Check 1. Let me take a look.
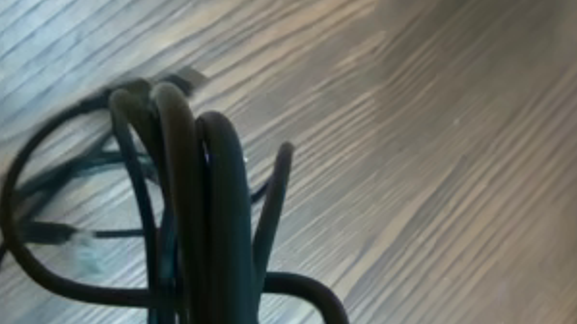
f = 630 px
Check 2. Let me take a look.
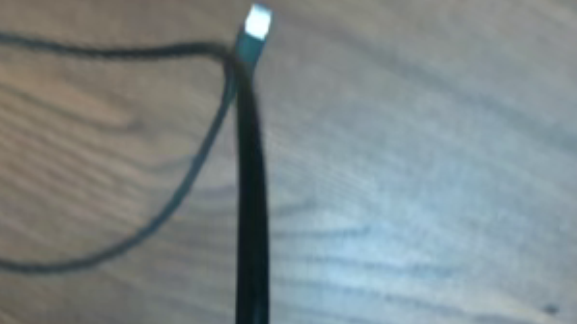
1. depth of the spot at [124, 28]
33.7 cm.
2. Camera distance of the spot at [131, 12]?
33.9 cm.
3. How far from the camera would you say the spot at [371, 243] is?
32.5 cm.
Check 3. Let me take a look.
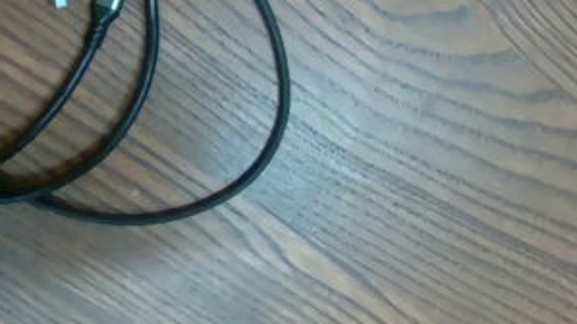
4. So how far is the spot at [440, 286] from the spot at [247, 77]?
13.1 cm.
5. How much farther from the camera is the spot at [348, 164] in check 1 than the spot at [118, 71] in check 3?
11.4 cm.
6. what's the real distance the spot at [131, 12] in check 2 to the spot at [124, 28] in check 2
1.0 cm.
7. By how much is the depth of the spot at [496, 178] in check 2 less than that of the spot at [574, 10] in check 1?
9.8 cm.
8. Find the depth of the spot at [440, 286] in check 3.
29.2 cm.
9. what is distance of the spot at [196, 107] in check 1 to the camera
31.1 cm.
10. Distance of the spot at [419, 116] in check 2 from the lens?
33.6 cm.
